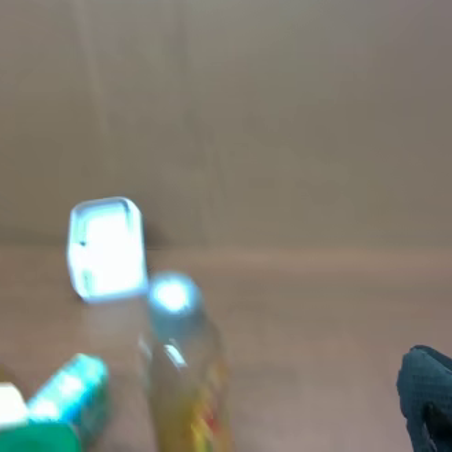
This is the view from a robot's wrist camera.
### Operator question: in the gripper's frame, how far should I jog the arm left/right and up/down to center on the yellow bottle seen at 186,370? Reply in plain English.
The sideways and vertical offset from the gripper's axis to the yellow bottle seen at 186,370 is 0.001 m to the left and 0.117 m down.

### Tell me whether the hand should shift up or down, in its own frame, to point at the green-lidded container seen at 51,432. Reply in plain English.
For pointing at the green-lidded container seen at 51,432, the required vertical shift in the gripper's own frame is down.

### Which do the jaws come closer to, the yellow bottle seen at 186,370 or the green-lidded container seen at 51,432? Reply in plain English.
The hand is nearer to either the yellow bottle seen at 186,370 or the green-lidded container seen at 51,432, and that one is the yellow bottle.

